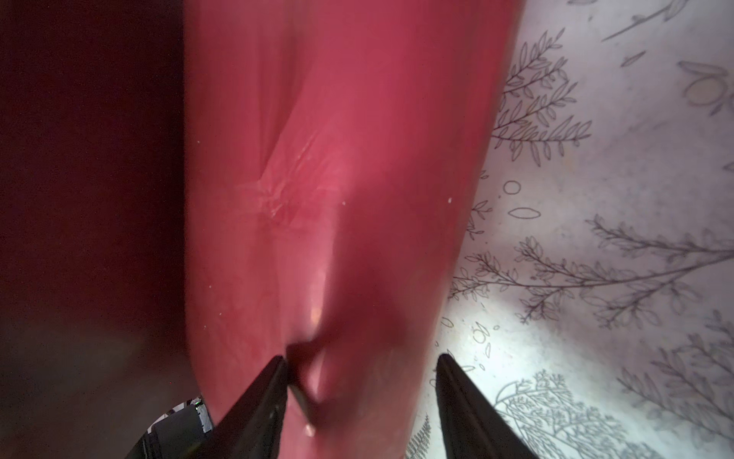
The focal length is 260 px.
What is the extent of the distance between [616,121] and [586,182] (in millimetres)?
20

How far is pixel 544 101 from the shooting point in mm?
101

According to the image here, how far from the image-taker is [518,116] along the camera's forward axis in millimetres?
107

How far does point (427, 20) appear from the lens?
0.06 meters

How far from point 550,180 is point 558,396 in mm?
83

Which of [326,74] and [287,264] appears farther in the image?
[287,264]

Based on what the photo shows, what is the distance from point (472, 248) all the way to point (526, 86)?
0.07m

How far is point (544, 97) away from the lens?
10.1 cm

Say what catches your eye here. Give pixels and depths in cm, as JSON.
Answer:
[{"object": "paper", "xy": [337, 159], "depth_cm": 6.7}]

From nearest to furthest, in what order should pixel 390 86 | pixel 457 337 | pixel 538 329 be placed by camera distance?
pixel 390 86
pixel 538 329
pixel 457 337

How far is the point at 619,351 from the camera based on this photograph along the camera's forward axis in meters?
0.09

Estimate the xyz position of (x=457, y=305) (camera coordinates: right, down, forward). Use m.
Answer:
(0.048, 0.039, 0.130)

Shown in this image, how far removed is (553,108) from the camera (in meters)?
0.10

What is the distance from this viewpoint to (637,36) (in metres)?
0.08

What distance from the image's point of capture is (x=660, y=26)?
81 millimetres

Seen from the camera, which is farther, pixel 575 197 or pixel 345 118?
pixel 575 197

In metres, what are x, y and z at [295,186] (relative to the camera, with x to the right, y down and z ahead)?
(-0.020, -0.010, 0.074)

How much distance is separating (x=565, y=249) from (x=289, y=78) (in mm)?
113
